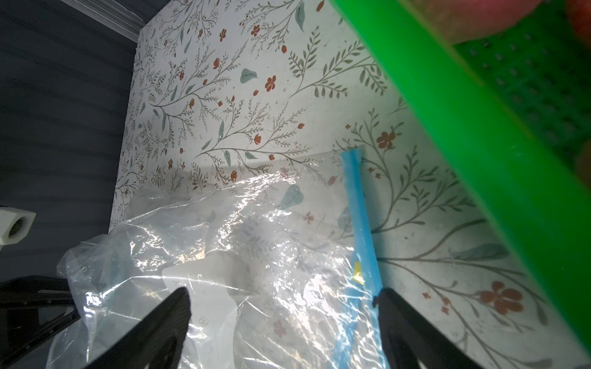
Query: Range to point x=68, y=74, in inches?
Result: 19.4
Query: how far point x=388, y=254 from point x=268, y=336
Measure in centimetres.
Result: 13.3
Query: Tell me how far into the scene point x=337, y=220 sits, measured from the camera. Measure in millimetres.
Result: 171
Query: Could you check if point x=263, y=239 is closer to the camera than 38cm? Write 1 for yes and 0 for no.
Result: 1
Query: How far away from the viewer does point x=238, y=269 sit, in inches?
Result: 8.8
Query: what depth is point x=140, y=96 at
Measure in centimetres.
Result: 48.3
